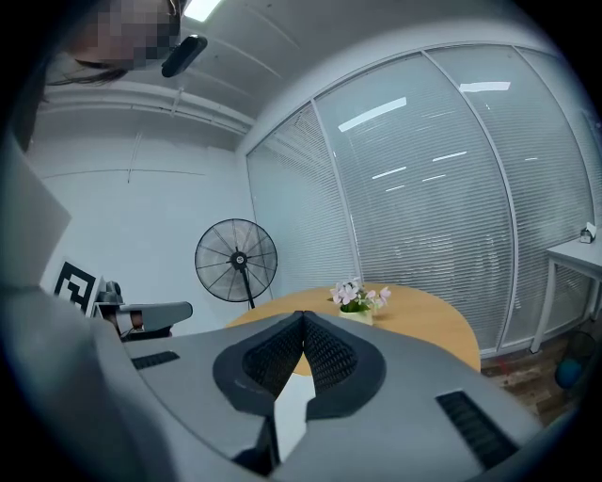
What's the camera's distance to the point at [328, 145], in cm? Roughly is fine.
It's about 101 cm away.
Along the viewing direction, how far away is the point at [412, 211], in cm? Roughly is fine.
It's about 75 cm away.
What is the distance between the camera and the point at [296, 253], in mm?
It's about 1329 mm away.
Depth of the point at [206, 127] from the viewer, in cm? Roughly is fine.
I'd estimate 149 cm.
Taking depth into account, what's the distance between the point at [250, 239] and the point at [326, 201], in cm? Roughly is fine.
My estimate is 78 cm.
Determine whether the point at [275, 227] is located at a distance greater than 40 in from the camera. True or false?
true
